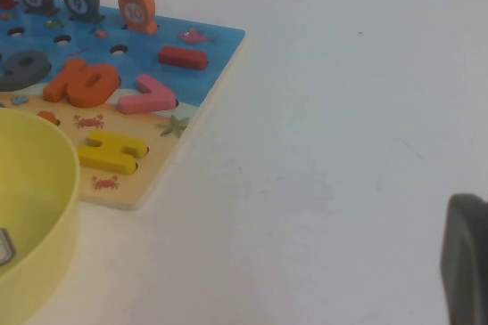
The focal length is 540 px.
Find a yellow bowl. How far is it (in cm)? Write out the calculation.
Pixel: (38, 157)
Opposite edges: (39, 117), (39, 305)
Apparent size = 305 − 117 = 188 px
Physical size ≈ 8.8 cm
Distance = focal length × physical size ÷ apparent size = 540 × 8.8 ÷ 188 = 25.3 cm
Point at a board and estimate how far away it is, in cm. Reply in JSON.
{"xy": [54, 34], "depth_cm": 40.3}
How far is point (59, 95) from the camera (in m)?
0.344
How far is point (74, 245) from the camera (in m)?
0.257
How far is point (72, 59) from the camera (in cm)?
37.8
